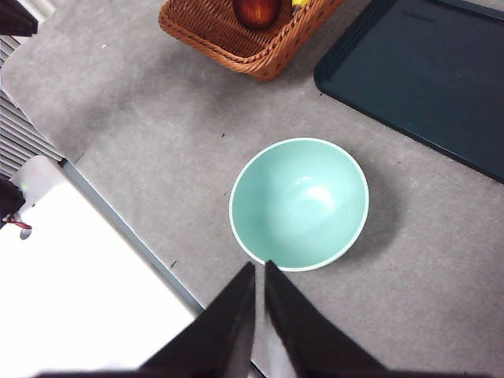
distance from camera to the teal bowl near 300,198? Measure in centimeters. 35.5 cm
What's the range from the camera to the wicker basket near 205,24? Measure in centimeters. 48.4 cm
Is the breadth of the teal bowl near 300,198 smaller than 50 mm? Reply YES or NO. NO
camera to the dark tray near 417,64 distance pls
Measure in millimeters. 371 mm
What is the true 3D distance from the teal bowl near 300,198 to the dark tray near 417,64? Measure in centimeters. 18.7 cm
